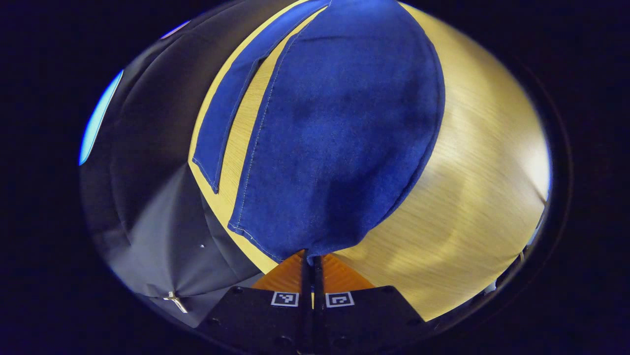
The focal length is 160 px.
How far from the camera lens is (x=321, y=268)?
0.092m

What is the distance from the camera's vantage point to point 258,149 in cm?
16.1

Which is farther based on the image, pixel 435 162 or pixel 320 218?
pixel 320 218

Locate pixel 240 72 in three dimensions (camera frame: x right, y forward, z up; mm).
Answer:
(-142, 211, 236)

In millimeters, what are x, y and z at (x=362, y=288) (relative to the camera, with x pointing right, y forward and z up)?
(26, 64, -67)

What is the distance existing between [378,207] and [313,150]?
0.224 feet

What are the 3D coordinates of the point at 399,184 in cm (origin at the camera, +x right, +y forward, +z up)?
(5.2, 8.7, -0.3)

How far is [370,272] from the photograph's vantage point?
98mm

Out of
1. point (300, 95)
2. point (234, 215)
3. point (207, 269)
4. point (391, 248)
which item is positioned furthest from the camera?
point (207, 269)

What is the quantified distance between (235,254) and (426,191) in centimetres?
49.7

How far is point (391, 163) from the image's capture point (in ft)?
0.293

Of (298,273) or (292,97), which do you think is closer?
(298,273)

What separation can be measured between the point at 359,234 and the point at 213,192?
24.8cm

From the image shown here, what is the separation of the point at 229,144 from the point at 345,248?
22.0 cm

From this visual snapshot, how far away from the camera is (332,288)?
6.6 centimetres

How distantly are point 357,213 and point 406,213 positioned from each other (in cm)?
3.4

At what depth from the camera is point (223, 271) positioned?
0.346 meters

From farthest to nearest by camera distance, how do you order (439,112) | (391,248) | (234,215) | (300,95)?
(234,215), (300,95), (391,248), (439,112)

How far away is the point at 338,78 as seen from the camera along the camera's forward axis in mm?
104

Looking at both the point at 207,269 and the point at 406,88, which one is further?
the point at 207,269

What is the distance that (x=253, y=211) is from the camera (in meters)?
0.168

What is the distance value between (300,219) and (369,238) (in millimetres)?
60

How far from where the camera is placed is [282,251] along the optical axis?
144mm
